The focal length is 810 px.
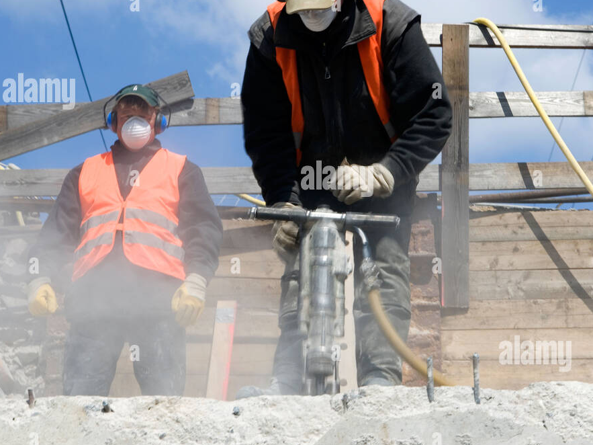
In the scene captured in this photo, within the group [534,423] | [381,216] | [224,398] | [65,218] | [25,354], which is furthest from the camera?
[25,354]

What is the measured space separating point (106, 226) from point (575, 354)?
311 cm

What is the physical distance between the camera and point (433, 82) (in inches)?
134

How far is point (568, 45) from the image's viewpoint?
5.75m

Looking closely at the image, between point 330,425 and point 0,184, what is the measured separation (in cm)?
464

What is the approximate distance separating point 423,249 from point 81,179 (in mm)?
2452

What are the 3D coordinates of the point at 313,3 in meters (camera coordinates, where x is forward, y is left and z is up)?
(3.14, -0.07, 0.85)

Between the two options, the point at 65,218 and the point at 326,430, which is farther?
the point at 65,218

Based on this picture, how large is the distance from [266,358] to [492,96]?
2.45 meters

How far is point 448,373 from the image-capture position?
5.28 metres

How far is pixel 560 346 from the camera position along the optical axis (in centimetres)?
526

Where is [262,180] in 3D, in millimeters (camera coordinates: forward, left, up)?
(3596, 151, 186)

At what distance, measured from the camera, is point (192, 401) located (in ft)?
8.88

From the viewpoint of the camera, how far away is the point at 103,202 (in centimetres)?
423

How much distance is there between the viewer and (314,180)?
3582 mm

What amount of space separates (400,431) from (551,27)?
4.12 m

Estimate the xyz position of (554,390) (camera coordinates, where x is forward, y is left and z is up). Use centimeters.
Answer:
(257, -83, -54)

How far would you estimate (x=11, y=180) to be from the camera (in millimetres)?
6408

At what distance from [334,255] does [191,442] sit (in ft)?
2.79

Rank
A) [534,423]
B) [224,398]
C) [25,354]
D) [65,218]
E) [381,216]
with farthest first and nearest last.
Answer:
[25,354], [224,398], [65,218], [381,216], [534,423]

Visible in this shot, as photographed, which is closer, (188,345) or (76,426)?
(76,426)

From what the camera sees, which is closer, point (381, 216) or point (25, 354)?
point (381, 216)

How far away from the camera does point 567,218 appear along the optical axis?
5603mm
